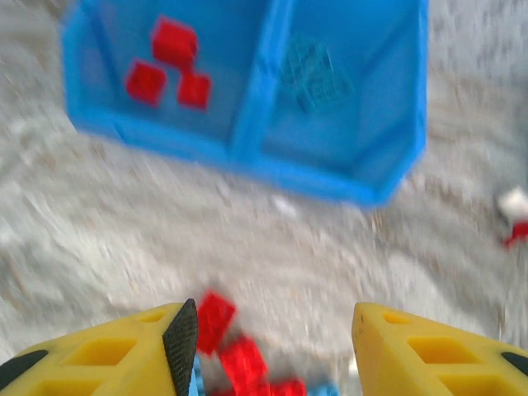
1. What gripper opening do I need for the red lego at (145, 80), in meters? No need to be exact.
0.04
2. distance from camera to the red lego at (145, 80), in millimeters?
330
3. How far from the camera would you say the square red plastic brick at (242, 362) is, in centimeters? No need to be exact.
27
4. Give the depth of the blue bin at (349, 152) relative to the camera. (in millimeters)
394
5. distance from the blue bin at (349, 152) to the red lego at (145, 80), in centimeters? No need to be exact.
24
